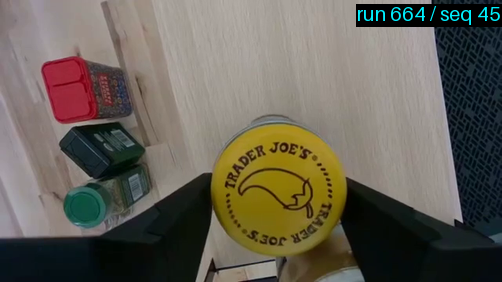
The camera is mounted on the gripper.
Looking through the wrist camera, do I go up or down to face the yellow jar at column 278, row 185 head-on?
In the wrist camera image, pointing straight at the yellow jar at column 278, row 185 requires the gripper to move up.

